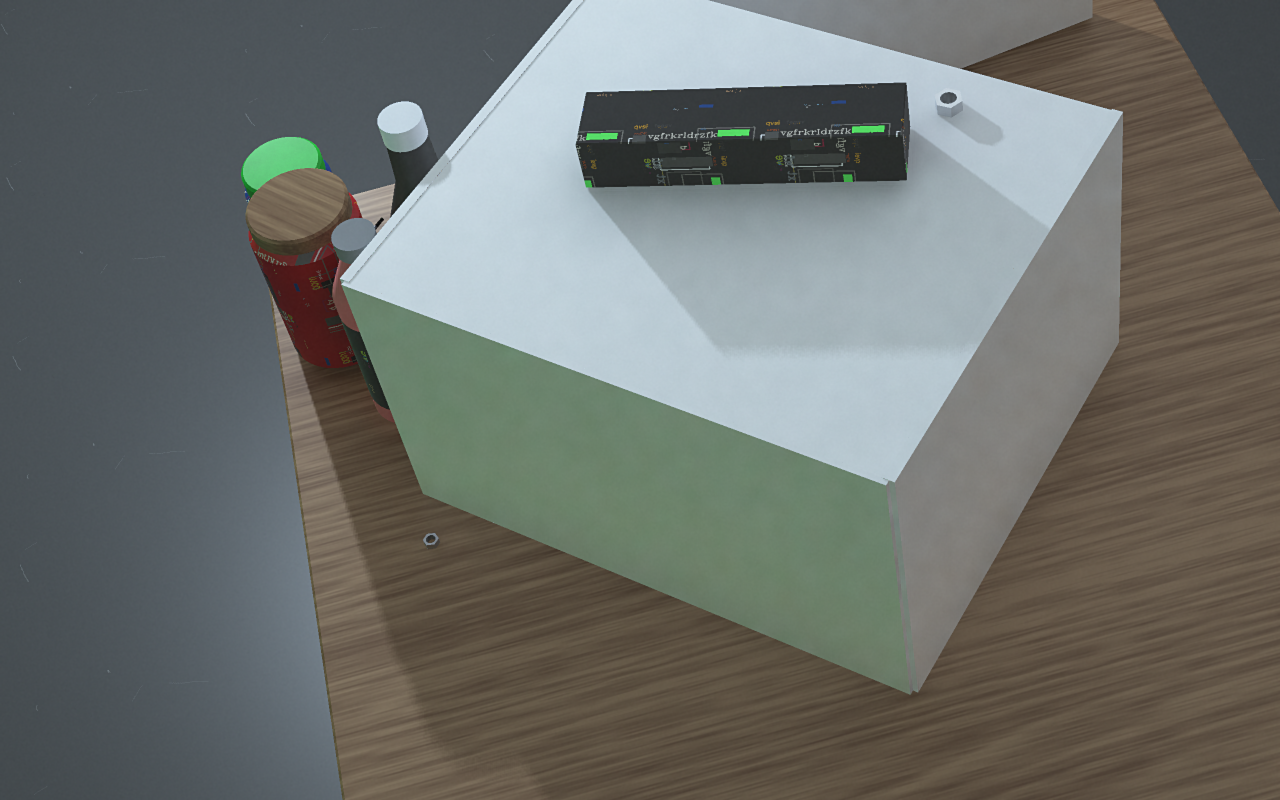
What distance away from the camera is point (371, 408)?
1576mm

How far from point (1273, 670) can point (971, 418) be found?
9.95 inches

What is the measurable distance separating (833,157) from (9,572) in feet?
4.589

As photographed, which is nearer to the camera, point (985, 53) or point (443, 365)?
point (443, 365)

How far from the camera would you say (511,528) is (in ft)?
4.870

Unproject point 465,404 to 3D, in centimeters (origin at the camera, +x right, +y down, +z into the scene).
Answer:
(-11.1, 0.3, 138.3)

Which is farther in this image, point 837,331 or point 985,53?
point 985,53

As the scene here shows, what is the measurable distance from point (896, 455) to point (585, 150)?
0.292 meters

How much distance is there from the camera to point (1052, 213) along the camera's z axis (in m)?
1.295

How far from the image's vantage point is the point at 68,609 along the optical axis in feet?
7.751

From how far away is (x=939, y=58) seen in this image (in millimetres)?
1682

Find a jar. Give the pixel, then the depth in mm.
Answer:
[303,257], 1512 mm

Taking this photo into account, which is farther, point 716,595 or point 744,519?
point 716,595

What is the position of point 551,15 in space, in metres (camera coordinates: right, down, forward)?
(-0.116, -0.505, 2.859)

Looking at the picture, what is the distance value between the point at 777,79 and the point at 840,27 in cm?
23.4

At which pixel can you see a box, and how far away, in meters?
[745,135], 1.322 meters

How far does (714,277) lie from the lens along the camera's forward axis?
1.306m

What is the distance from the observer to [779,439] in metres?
1.221

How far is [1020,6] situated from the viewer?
1674mm
